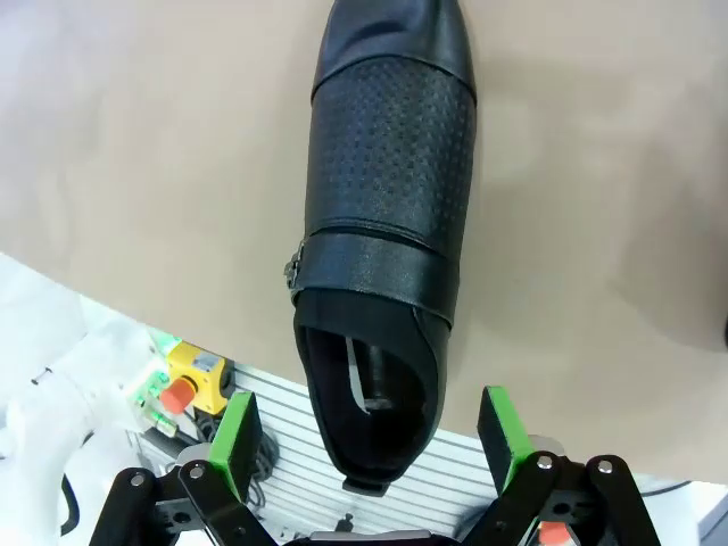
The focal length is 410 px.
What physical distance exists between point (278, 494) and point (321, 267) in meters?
0.632

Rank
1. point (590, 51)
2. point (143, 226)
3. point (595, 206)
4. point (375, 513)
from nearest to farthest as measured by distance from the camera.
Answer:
point (590, 51) < point (595, 206) < point (143, 226) < point (375, 513)

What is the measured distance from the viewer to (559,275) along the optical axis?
221mm

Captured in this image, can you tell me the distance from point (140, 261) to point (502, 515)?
33.5cm

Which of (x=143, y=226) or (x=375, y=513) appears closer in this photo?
(x=143, y=226)

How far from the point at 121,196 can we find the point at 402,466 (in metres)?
0.292

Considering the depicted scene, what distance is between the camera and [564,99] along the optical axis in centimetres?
18.0

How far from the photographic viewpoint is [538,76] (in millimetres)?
180

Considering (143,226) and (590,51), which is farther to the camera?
(143,226)

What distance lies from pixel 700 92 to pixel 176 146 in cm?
32.9

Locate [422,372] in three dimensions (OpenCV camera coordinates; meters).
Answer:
(0.023, 0.037, 0.162)

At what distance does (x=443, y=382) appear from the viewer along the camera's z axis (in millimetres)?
172

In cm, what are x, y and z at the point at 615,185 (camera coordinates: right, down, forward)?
(13.5, -5.1, 19.0)

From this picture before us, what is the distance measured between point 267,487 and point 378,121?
670 mm

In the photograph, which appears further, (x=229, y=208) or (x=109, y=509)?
(x=229, y=208)

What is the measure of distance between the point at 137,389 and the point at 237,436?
0.506m

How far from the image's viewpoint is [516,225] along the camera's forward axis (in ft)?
0.711

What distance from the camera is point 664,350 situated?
216 mm

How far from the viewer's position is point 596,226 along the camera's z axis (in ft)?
0.664

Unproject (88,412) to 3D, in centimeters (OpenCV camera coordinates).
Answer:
(-36.5, 17.3, 44.1)

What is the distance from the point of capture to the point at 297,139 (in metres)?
0.234

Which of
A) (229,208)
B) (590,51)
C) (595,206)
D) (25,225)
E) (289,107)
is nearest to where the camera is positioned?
(590,51)

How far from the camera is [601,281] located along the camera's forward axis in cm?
21.4
